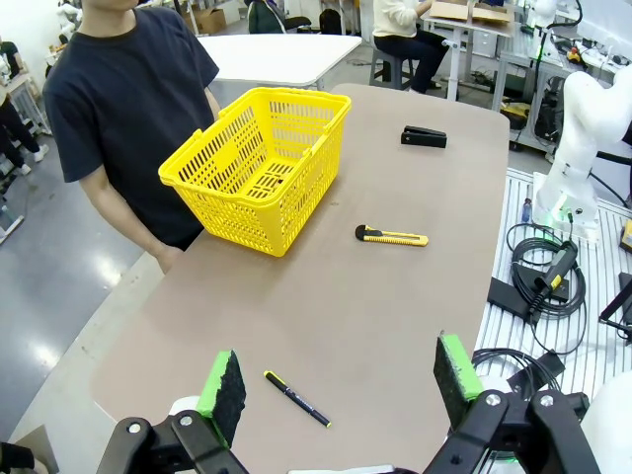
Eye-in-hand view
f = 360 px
### what is distance of the spot at (x=156, y=410) to the camera
51.2 cm

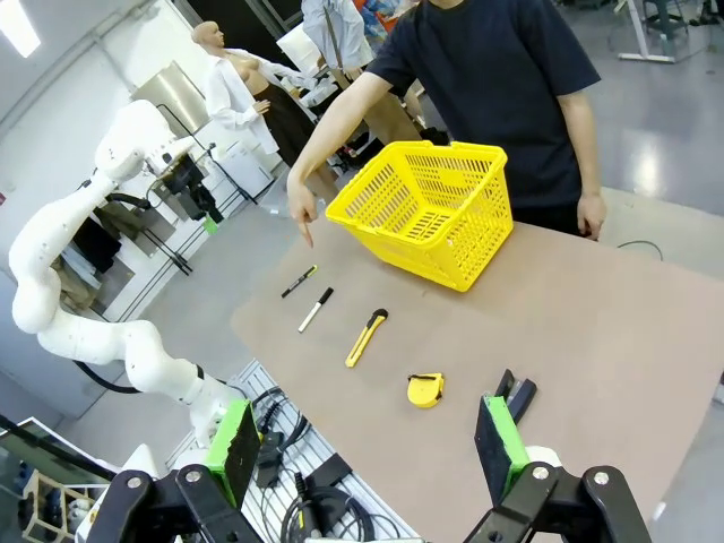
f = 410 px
### what is distance of the spot at (x=669, y=523) to the camera
78.9 cm

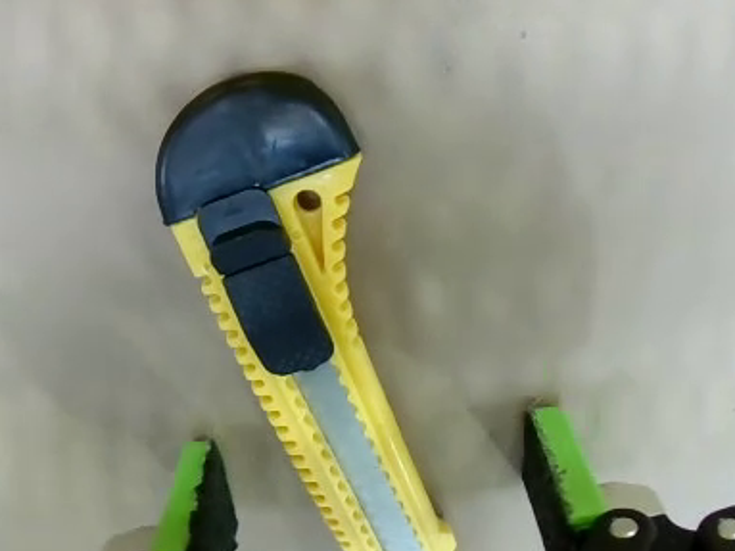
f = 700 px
### what is distance of the spot at (x=576, y=494) to the camera
11.0 cm

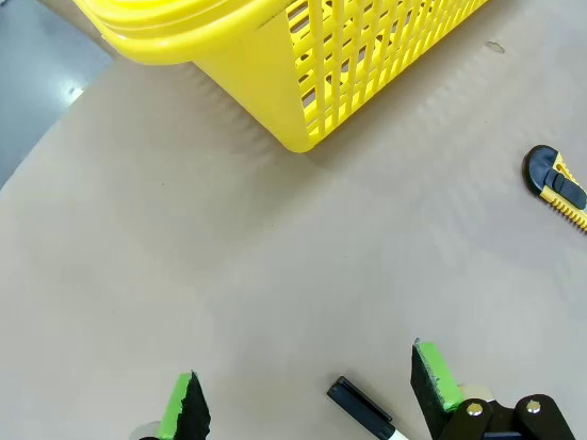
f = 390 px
### what is distance of the spot at (x=214, y=410) to the camera
24.0 cm

